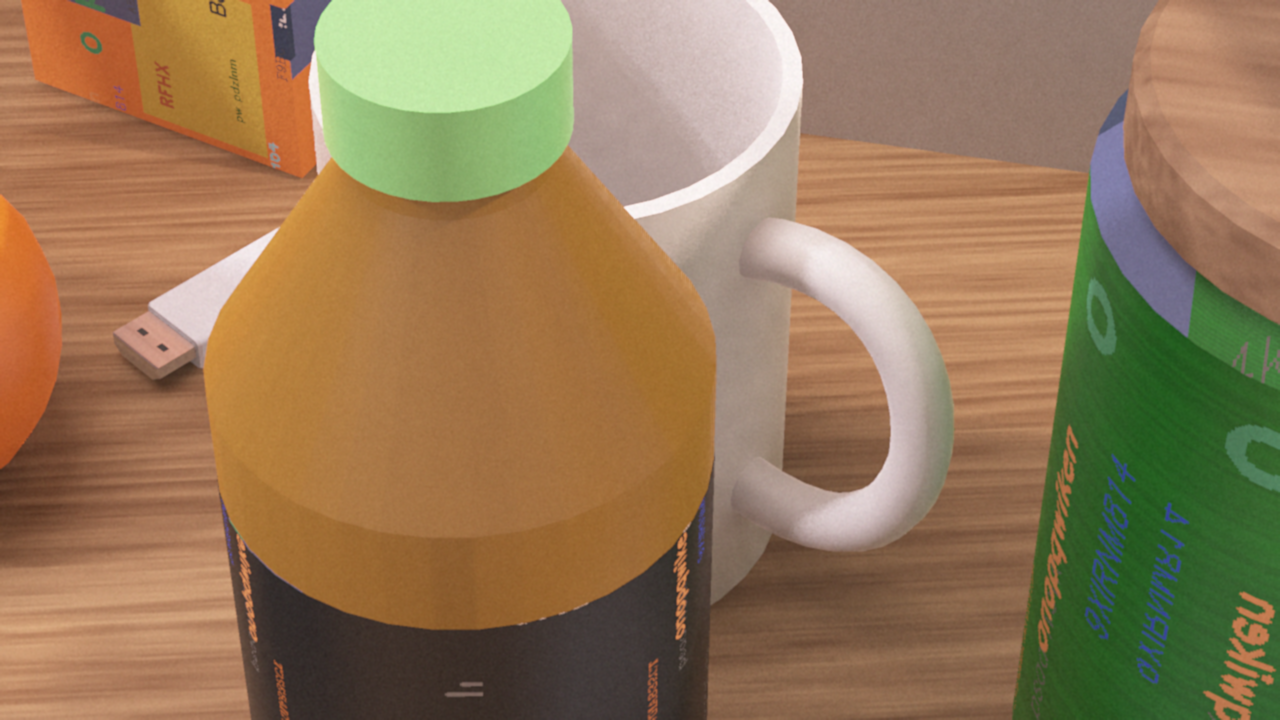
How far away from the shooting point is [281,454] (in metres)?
0.34

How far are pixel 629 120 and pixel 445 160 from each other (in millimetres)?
174

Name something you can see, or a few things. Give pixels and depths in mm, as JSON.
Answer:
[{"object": "bottle", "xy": [463, 401], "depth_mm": 332}]

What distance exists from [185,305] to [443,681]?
193 millimetres

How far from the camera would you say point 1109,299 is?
14.59 inches

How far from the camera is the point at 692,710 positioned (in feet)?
1.27

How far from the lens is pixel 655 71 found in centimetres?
48.1

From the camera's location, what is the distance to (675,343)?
350mm

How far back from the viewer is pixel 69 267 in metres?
0.55

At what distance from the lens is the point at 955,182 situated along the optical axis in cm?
56.9

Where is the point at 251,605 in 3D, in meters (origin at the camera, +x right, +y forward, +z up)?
(-0.051, 0.366, -0.032)

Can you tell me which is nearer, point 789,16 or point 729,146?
point 729,146

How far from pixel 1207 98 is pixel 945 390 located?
8.5cm

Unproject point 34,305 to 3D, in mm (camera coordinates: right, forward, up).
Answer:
(-104, 479, 9)

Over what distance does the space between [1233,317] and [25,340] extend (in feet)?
0.71

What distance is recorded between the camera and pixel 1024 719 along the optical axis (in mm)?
441

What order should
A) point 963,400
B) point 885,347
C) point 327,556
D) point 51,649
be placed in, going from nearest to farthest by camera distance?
point 327,556
point 885,347
point 51,649
point 963,400

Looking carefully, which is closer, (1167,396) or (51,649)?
(1167,396)
